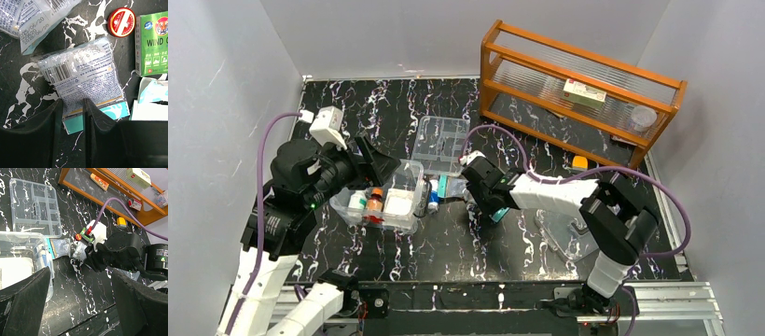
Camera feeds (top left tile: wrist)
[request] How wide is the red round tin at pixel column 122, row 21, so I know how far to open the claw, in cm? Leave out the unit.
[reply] 2.5
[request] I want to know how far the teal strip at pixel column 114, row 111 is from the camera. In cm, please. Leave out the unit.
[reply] 15.2
